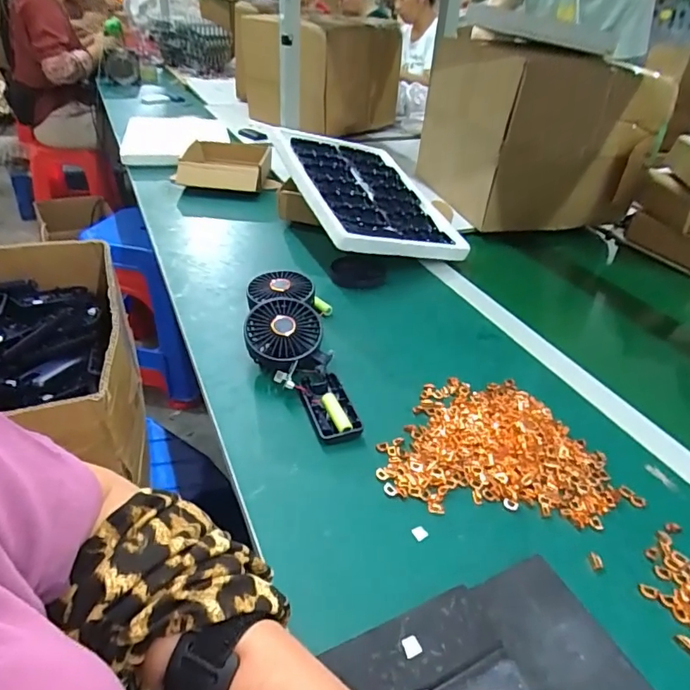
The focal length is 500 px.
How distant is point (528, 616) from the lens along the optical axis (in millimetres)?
351

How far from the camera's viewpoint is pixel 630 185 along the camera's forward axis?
2.927 feet

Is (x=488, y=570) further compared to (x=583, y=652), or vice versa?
(x=488, y=570)

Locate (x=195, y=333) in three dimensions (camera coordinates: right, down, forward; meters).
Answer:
(-0.190, -0.014, 0.630)

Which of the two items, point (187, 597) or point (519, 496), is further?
point (519, 496)

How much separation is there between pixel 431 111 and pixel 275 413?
0.85 metres

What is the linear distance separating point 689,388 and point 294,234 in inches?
30.87

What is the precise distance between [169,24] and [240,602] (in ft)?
7.22

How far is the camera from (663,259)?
88.1 centimetres

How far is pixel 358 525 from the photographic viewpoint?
42.0 cm

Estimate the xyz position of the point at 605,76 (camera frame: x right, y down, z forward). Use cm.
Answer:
(41.9, -43.2, 80.8)

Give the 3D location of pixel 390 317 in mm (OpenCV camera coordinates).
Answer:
(61, -37, 668)

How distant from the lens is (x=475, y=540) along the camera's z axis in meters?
0.41

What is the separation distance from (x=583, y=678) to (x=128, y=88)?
1982 millimetres

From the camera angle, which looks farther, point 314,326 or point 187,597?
point 314,326

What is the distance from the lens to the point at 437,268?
80.0cm

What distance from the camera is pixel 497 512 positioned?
1.422 ft

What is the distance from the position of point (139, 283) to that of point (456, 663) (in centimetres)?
120.4

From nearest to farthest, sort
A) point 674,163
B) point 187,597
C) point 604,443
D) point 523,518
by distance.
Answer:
point 187,597 < point 523,518 < point 604,443 < point 674,163

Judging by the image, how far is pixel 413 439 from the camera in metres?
0.49

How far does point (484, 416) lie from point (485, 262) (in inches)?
18.86

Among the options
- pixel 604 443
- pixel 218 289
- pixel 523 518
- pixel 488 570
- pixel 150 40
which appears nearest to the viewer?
pixel 488 570

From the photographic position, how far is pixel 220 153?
3.495ft
